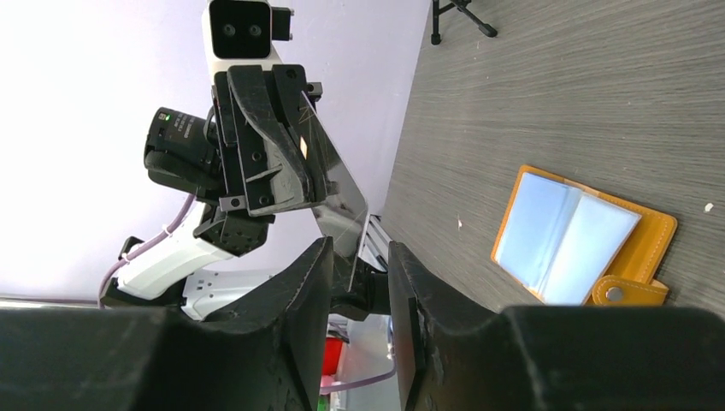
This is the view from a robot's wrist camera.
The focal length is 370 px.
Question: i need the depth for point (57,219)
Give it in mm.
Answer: 711 millimetres.

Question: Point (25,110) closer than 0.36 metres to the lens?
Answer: No.

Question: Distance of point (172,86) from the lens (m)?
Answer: 0.694 metres.

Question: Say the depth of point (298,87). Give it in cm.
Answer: 25.0 centimetres.

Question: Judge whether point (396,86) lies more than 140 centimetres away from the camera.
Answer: No.

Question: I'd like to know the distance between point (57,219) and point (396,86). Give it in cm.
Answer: 72.5 centimetres.

